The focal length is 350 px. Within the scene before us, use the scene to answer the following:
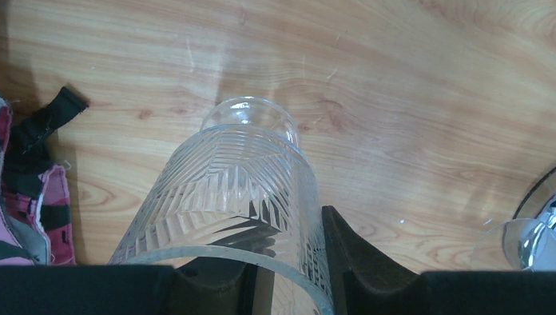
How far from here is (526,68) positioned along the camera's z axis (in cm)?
19.0

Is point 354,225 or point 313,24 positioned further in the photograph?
point 354,225

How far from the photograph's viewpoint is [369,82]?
19.8 centimetres

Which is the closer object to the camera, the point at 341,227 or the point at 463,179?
the point at 341,227

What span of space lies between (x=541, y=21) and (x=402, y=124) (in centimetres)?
9.1

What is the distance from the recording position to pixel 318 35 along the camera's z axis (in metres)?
0.19

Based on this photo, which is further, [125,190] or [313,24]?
[125,190]

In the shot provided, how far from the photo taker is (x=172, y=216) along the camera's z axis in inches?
3.73

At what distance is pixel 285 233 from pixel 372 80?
0.438 feet

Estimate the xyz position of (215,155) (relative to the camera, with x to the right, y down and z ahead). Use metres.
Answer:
(-0.021, -0.001, 0.120)

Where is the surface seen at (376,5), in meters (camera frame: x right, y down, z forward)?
(0.052, -0.080, 0.179)

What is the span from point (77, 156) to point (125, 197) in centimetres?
3.9

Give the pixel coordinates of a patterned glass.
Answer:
[227, 184]

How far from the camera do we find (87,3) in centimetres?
18.5

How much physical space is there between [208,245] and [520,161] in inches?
8.81

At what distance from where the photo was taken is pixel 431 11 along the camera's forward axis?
17.9cm

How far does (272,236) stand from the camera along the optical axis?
0.09 m

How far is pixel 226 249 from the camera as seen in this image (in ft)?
0.28
